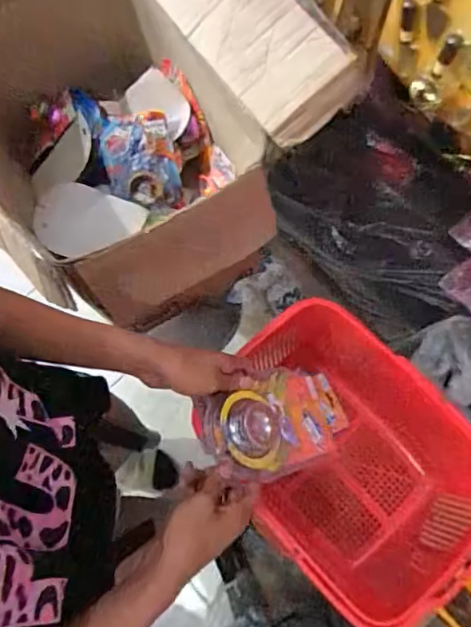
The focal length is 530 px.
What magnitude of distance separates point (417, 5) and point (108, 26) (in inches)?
20.72

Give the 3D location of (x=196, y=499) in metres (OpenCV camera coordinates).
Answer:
(-0.039, 0.186, 0.553)

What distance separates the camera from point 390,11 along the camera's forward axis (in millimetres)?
690

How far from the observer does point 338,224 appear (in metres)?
1.173

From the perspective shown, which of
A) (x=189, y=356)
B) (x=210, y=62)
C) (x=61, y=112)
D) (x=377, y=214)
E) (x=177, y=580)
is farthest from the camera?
(x=377, y=214)

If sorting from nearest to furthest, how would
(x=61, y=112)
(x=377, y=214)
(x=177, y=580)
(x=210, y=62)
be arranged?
(x=177, y=580)
(x=210, y=62)
(x=61, y=112)
(x=377, y=214)

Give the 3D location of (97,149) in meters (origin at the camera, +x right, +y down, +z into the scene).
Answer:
(-0.243, -0.292, 0.926)

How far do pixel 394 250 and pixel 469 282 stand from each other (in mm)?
362

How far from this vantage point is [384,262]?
1173 millimetres

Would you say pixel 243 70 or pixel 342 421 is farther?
pixel 342 421

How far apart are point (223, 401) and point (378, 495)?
17.16 inches

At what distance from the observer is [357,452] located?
0.952 meters

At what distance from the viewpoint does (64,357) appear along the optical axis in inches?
22.87

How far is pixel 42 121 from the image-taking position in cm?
94.6

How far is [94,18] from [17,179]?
0.321 m

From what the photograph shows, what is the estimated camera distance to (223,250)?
0.706 m

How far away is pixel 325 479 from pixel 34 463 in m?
0.615

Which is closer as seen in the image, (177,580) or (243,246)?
(177,580)

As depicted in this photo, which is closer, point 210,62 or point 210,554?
point 210,554

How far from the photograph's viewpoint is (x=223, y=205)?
0.645 m

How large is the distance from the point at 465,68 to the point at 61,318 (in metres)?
0.566

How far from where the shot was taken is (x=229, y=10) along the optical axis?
681 mm

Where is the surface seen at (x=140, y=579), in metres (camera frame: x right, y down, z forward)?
(-0.090, 0.250, 0.524)
